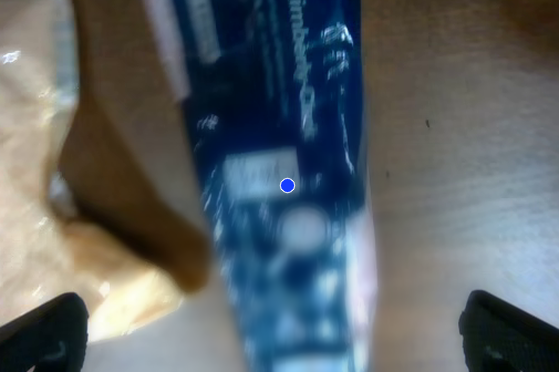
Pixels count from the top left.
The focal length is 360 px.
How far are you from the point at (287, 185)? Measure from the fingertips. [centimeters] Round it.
4 centimetres.
